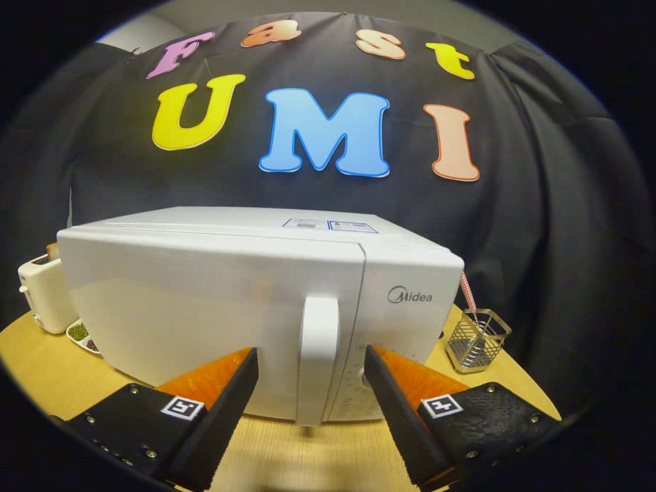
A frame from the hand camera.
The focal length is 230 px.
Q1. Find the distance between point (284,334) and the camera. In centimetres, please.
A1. About 14.5 cm.

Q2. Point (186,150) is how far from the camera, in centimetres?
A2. It's 54.4 cm away.

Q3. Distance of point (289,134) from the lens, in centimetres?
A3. Its depth is about 55.0 cm.

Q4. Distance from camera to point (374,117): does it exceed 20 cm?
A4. Yes

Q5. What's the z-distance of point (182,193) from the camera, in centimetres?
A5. Estimated at 56.7 cm.

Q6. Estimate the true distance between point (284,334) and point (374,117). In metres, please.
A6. approx 0.631 m

